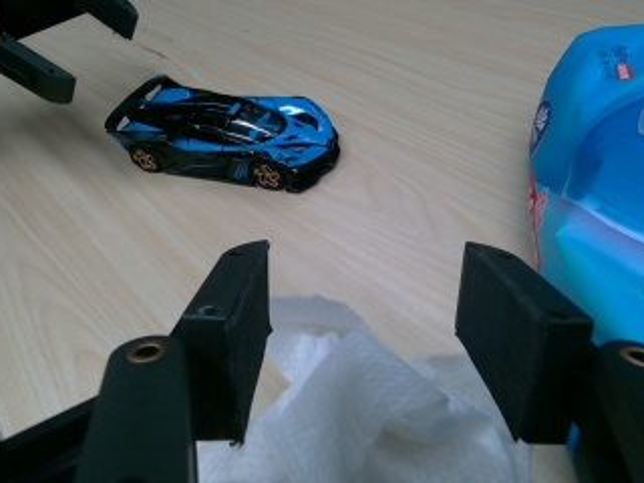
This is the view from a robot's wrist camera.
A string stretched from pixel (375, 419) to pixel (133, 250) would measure seventeen centimetres.
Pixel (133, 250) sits twenty-five centimetres from the camera.
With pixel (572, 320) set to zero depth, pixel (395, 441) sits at nine centimetres.
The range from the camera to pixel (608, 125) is eighteen centimetres.
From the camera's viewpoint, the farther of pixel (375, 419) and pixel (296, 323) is pixel (296, 323).
